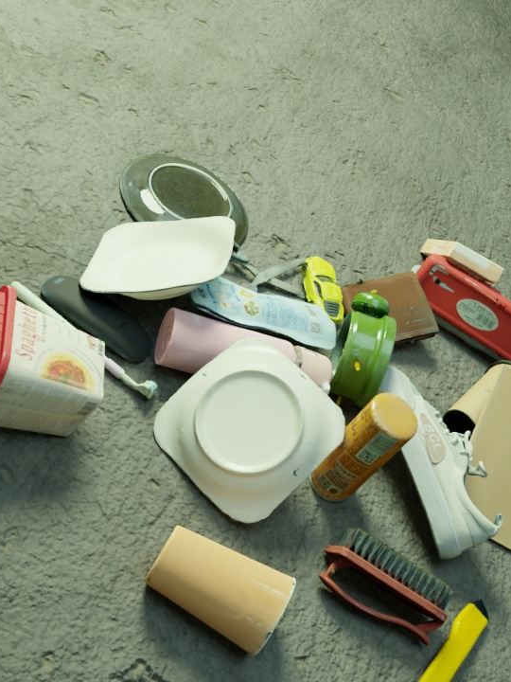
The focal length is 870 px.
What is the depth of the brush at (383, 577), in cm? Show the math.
Edge pixels: (325, 548), (444, 623)
Physical span across the view ≈ 14.8 cm
Apparent span = sqrt((444 - 325)^2 + (623 - 548)^2) = 141 px
Depth = focal length * physical span / apparent span = 870 * 14.8 / 141 = 91.3 cm
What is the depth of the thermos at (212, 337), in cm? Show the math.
Edge pixels: (157, 333), (328, 384)
Physical span across the view ≈ 20.2 cm
Apparent span = sqrt((328 - 157)^2 + (384 - 333)^2) = 178 px
Depth = focal length * physical span / apparent span = 870 * 20.2 / 178 = 98.7 cm
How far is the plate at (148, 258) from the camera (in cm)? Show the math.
Edge pixels: (87, 265), (231, 256)
Physical span across the view ≈ 16.5 cm
Apparent span = sqrt((231 - 87)^2 + (265 - 256)^2) = 144 px
Depth = focal length * physical span / apparent span = 870 * 16.5 / 144 = 99.7 cm
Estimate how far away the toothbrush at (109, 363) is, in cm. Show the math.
Edge pixels: (10, 285), (155, 393)
Physical span across the view ≈ 19.1 cm
Apparent span = sqrt((155 - 10)^2 + (393 - 285)^2) = 181 px
Depth = focal length * physical span / apparent span = 870 * 19.1 / 181 = 91.8 cm
